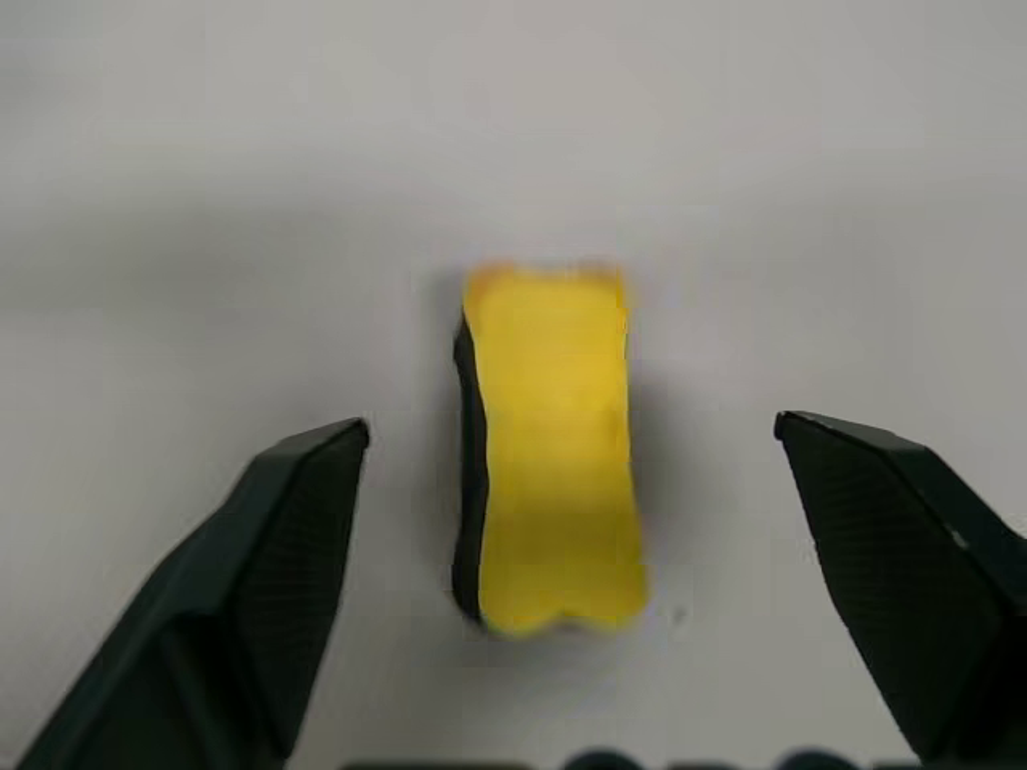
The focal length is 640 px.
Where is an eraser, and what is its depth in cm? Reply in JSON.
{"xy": [552, 449], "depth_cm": 13.0}
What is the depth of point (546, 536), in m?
0.124
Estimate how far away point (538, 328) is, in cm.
13.6
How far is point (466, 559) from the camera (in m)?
0.132
